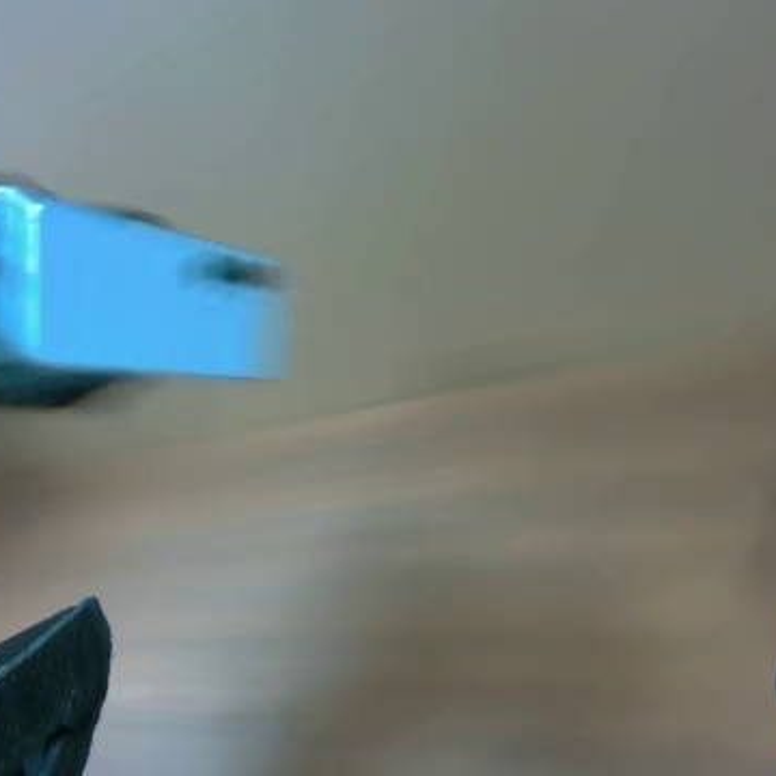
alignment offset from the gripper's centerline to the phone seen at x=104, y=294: 0.15m to the left / 0.02m down
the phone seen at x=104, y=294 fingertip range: 0.28m
